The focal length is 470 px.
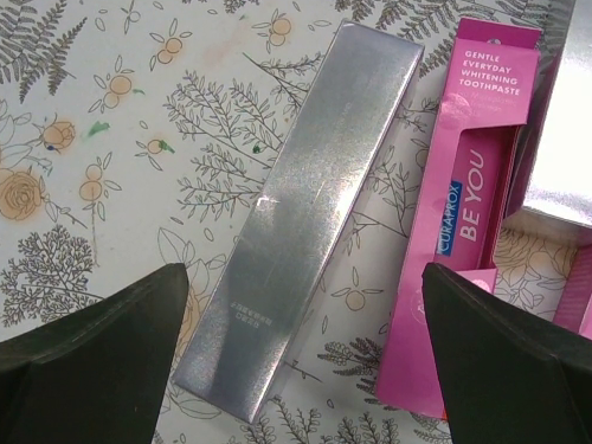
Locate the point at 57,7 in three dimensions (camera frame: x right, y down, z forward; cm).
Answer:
(-14.0, -12.6, 27.2)

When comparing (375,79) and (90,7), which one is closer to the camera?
(375,79)

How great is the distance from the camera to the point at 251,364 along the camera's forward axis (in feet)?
0.59

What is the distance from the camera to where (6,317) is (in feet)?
0.81

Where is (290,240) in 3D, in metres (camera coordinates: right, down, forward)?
(-0.002, 0.007, 0.186)

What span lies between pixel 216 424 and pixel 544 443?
0.18 metres

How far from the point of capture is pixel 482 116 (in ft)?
0.63

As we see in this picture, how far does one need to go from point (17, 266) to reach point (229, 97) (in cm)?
14.4

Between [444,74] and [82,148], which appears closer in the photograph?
[444,74]

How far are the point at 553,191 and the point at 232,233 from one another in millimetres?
145

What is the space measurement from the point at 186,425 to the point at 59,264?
4.18 inches

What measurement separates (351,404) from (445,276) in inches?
4.43

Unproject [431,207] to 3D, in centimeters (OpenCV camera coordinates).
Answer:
(5.6, -0.6, 19.0)

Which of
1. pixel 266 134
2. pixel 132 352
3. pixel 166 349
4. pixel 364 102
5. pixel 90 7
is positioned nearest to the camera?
pixel 132 352

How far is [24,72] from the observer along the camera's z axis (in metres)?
0.27

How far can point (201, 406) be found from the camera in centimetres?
22.4

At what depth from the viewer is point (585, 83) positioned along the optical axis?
179mm

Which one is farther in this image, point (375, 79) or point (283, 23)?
point (283, 23)

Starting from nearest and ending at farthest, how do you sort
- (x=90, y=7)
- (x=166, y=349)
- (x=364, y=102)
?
(x=166, y=349), (x=364, y=102), (x=90, y=7)

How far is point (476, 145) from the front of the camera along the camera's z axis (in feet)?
0.66

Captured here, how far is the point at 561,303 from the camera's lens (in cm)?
20.3

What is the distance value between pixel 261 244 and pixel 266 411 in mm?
86

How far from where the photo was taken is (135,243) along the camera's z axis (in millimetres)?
242
